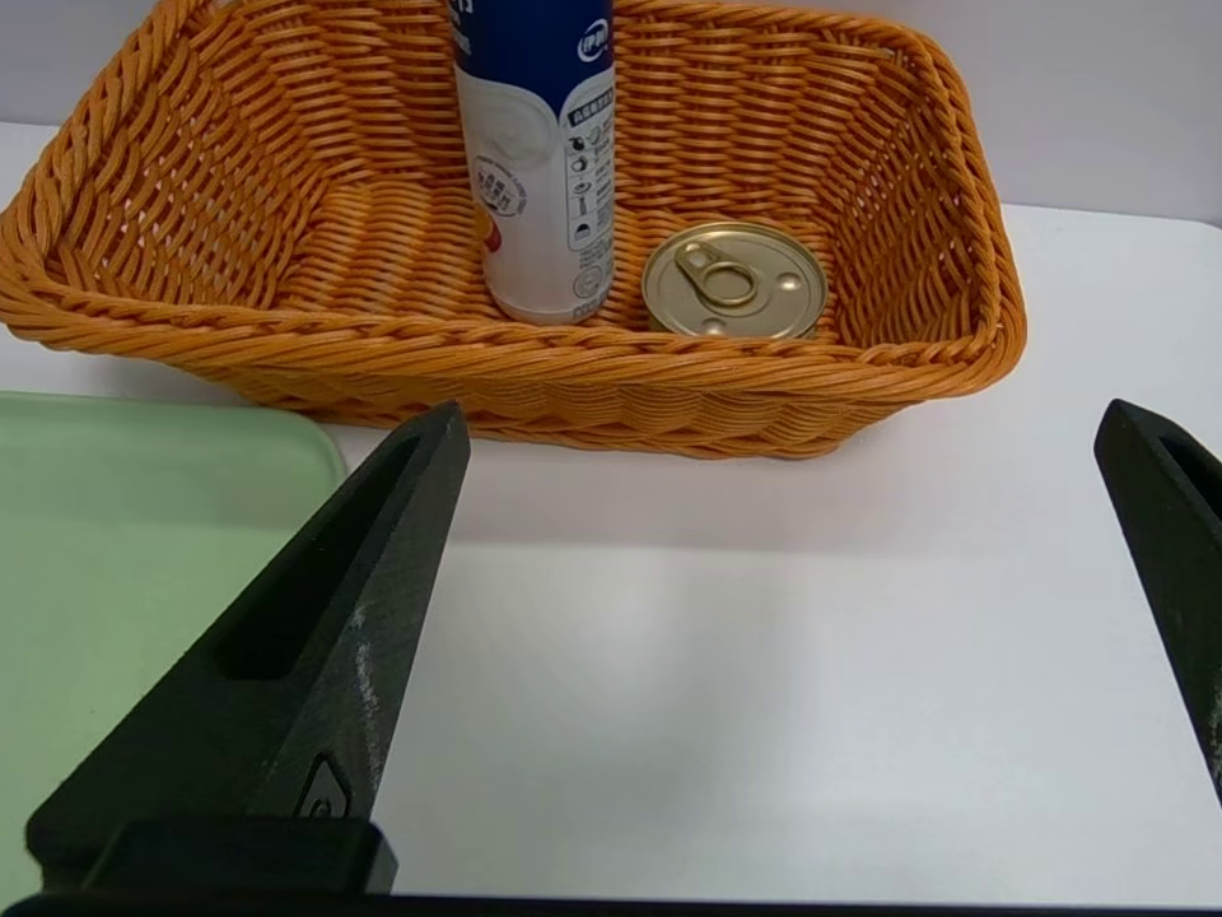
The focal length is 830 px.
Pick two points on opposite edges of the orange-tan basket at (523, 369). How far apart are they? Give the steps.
Actual span ≈ 29.9 cm
Edge pixels: (22, 184), (1010, 250)
Span in pixels = sqrt((1010 - 22)^2 + (250 - 184)^2) = 990 px
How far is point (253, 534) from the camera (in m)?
0.284
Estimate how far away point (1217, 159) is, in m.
0.409
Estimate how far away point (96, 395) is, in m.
0.315
